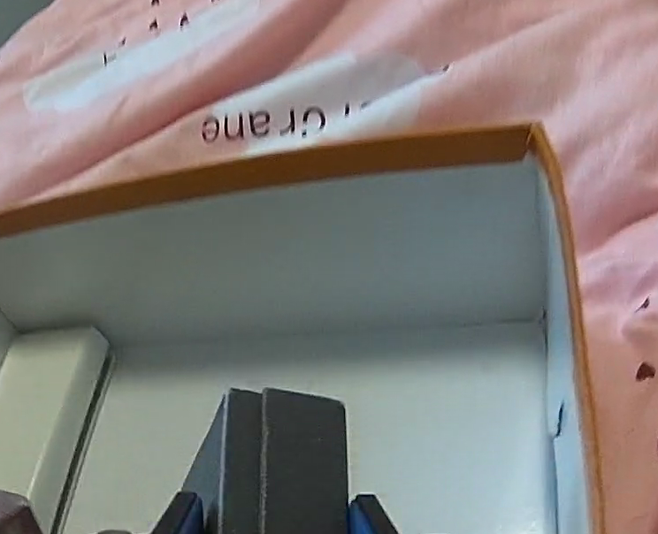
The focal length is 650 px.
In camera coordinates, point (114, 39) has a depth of 67.0 centimetres.
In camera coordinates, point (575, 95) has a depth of 35.2 centimetres.
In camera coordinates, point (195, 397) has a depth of 32.7 centimetres.
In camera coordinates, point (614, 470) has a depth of 24.0 centimetres.
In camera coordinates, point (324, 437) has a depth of 14.2 centimetres.
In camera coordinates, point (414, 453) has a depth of 27.8 centimetres.
